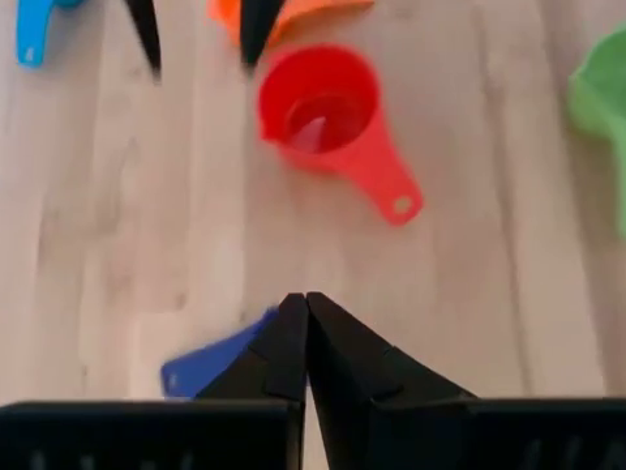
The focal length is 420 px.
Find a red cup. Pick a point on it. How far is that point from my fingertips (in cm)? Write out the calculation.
Where the fingertips would meet: at (311, 313), depth ≈ 11.0 cm
Red cup: at (322, 116), depth ≈ 33.5 cm
Forward = object depth − fingertip depth = 33.5 − 11.0 = 22.5 cm
Right of the fingertips ≈ 3.0 cm
Down from the fingertips ≈ -11.6 cm
Distance = √(forward² + right² + down²) = √(22.5² + 3.0² + (-11.6)²) = 25.5 cm
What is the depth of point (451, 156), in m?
0.311
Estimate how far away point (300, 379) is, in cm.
6.2
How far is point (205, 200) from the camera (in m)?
0.345
